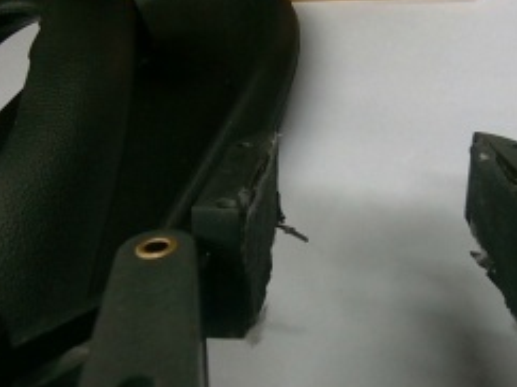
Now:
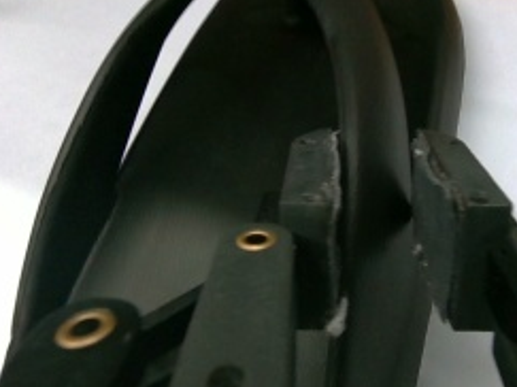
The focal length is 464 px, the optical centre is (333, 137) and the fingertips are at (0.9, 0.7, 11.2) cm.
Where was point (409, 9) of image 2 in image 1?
[238, 33]
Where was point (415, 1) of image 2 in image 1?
[246, 23]
